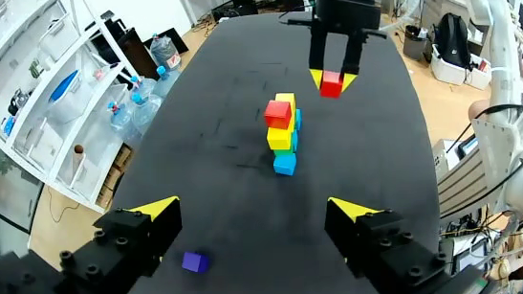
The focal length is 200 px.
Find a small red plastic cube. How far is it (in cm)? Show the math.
Pixel: (277, 113)
Endpoints: (264, 113), (291, 116)
Size in pixels = sqrt((291 - 264)^2 + (116 - 113)^2) = 27 px
Actual size ≈ 3.7 cm
Depth = focal length * actual size / size in pixels = 200 * 3.7 / 27 = 27.4 cm
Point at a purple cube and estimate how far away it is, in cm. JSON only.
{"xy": [195, 261], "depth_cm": 25.3}
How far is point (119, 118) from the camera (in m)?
1.220
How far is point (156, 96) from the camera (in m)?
1.278
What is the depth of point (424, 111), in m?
1.078
